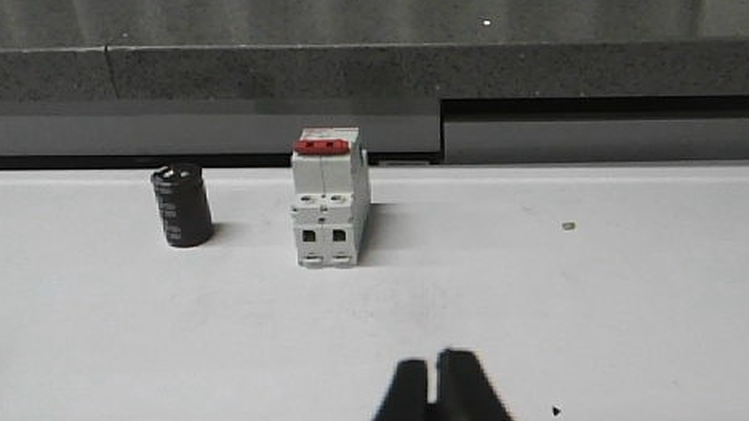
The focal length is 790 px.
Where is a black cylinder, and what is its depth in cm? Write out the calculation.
Pixel: (178, 188)
Edges: (174, 165), (191, 245)
Size in the image = √((191 − 174)² + (245 − 165)²) = 82 px
True size ≈ 5.1 cm
Distance from the camera = focal length × true size ÷ size in the image = 790 × 5.1 ÷ 82 = 49.1 cm
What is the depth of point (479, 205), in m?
0.534
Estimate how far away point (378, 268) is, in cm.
47.2
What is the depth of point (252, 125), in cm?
58.2
